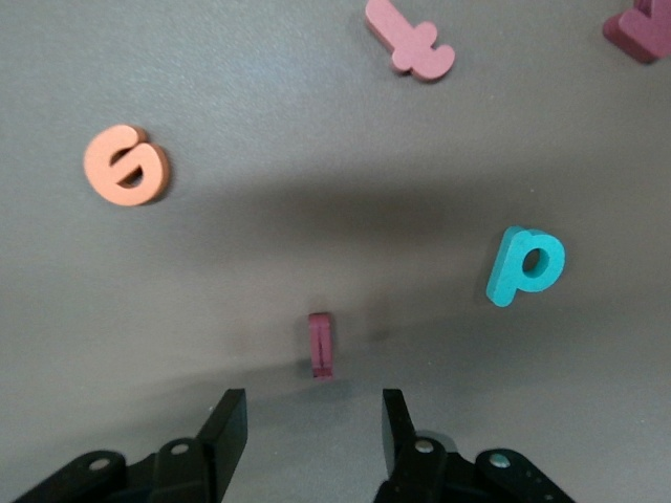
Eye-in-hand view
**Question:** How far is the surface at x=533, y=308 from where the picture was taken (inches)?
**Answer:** 7 in

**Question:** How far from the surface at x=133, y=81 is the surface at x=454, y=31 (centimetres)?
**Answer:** 11 cm

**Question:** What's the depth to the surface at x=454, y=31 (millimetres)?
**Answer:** 139 mm

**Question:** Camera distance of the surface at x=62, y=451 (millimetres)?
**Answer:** 172 mm

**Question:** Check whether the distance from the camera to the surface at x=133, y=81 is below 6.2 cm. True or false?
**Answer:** false

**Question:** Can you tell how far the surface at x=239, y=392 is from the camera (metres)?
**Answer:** 0.16 m

